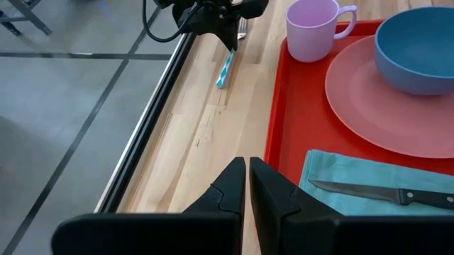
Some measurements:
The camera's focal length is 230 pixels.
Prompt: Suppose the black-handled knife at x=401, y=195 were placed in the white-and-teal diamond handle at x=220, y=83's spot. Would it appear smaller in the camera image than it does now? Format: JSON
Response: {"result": "yes"}

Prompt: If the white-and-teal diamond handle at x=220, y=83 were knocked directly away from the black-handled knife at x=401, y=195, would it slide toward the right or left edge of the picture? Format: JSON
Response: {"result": "left"}

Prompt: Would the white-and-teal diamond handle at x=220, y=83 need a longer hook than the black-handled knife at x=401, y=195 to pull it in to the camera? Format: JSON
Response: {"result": "yes"}

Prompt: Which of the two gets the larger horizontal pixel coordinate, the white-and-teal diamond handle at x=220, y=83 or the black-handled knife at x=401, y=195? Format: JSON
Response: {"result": "the black-handled knife"}

